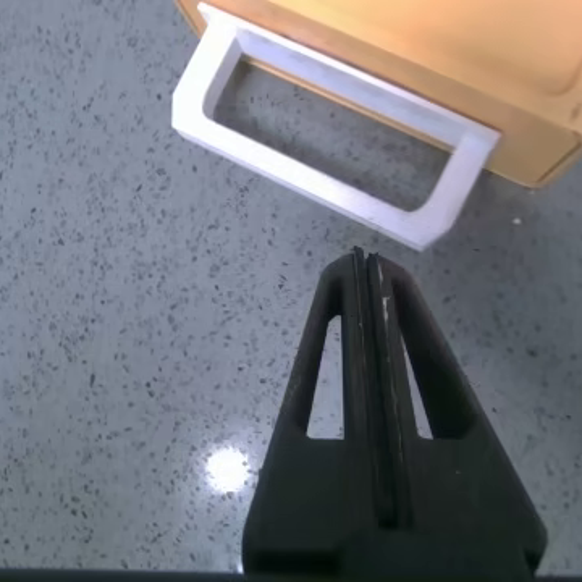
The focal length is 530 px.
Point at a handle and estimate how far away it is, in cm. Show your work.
Position in the image: (235, 39)
Opposite edges: (186, 69), (467, 195)
Apparent size = √((467 − 186)² + (195 − 69)²) = 308 px
Actual size ≈ 14.5 cm
Depth = focal length × actual size ÷ apparent size = 530 × 14.5 ÷ 308 = 25.0 cm
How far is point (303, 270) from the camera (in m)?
0.280
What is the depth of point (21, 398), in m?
0.292
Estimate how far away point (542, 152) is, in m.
0.220
